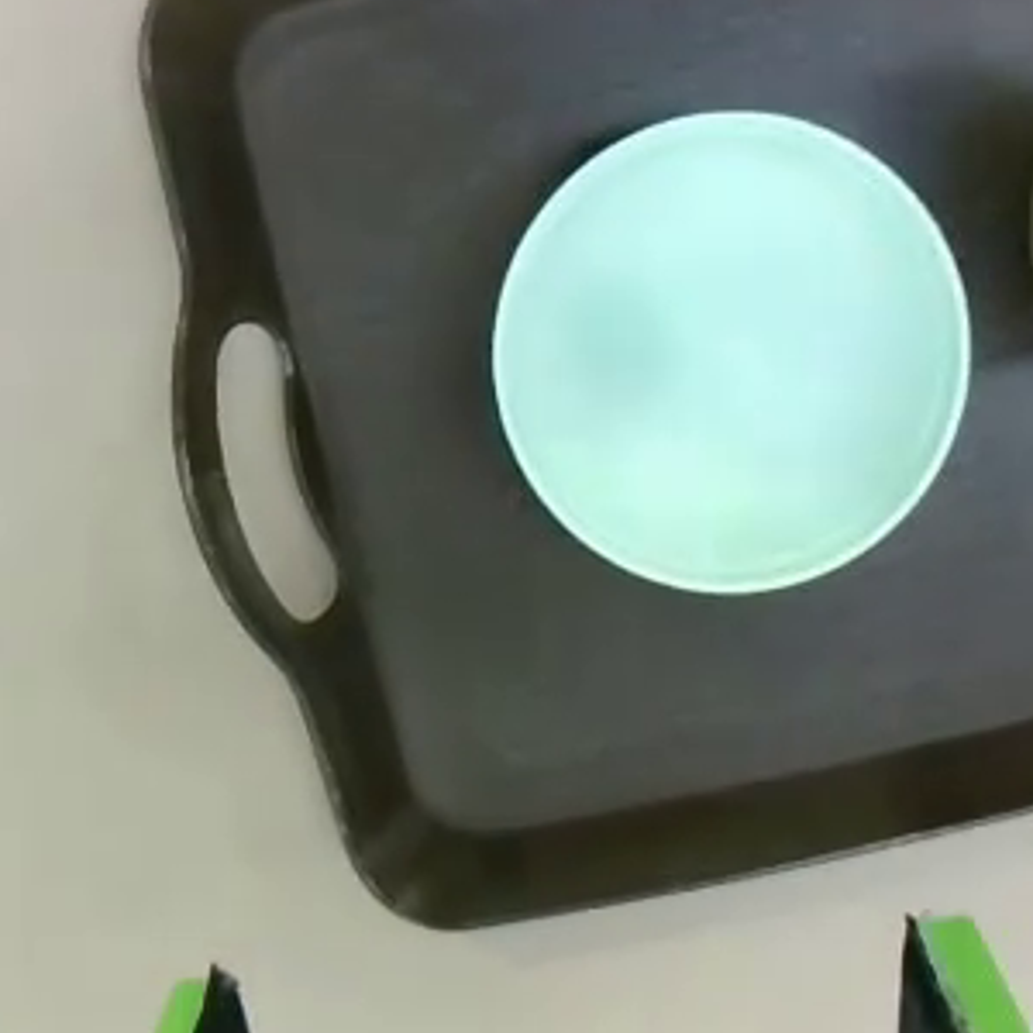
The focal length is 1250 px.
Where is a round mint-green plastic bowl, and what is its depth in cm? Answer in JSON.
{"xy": [735, 315], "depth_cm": 32.6}
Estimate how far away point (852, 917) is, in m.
0.388
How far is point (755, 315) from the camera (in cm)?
32.5
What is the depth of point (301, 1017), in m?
0.400
